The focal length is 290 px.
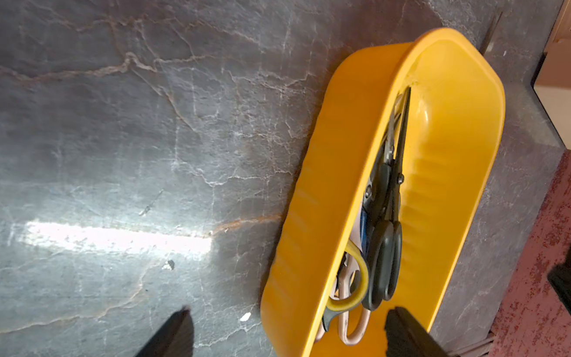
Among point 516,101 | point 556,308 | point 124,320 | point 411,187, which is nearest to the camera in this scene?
point 124,320

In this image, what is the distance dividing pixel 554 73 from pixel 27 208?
1.892 ft

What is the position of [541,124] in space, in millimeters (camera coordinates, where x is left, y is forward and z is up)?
(-442, 493, 89)

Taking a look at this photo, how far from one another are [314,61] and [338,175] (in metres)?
0.08

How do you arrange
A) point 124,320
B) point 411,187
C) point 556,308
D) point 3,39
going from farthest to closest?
point 556,308 > point 411,187 > point 124,320 > point 3,39

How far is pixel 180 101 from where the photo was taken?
153 mm

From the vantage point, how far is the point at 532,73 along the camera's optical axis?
410 millimetres

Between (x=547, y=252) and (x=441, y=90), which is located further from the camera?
(x=547, y=252)

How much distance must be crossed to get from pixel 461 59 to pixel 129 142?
20.5cm

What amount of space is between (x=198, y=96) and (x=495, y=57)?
14.03 inches

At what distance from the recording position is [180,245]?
17.8 centimetres

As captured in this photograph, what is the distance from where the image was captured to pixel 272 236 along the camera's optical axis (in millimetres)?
218

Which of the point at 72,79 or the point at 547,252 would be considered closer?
the point at 72,79

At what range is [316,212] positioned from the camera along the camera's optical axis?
177mm

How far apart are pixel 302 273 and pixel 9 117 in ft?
0.51

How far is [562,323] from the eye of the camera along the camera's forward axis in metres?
0.64

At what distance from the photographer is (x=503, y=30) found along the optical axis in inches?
12.75

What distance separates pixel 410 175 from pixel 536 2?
0.29 meters

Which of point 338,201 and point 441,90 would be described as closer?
point 338,201

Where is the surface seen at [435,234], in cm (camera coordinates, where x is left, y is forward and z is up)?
(-13.7, 26.9, -4.7)

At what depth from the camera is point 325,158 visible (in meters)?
0.18

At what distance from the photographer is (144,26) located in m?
0.13

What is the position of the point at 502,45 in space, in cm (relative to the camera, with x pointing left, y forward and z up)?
(-25.9, 33.5, 14.9)
